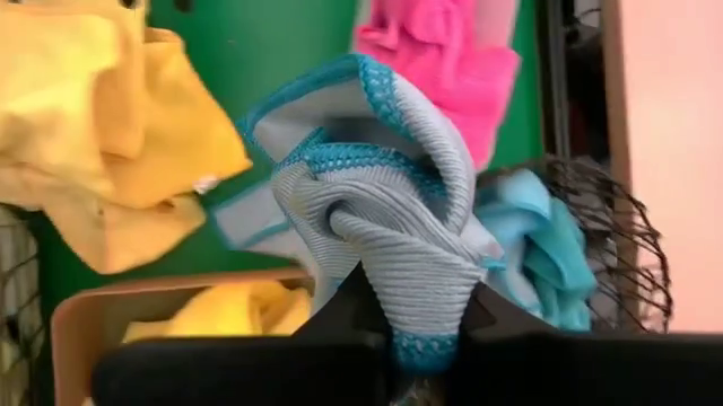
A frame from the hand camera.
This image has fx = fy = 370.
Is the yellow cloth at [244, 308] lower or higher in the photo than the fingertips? In the photo, the yellow cloth at [244, 308] appears lower than the fingertips.
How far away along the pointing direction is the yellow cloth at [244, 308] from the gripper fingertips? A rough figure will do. It's 0.14 metres.
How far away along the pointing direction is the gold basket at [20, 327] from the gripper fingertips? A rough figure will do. It's 0.11 metres.
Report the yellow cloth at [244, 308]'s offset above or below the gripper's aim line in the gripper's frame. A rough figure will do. It's 0.12 metres down.
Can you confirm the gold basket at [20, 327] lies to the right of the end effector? no
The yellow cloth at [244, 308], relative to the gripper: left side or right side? Hmm, left.
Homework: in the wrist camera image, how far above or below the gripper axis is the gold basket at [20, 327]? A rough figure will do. Nudge it 0.12 metres down.
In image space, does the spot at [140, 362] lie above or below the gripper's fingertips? The spot at [140, 362] appears below the gripper's fingertips in the picture.
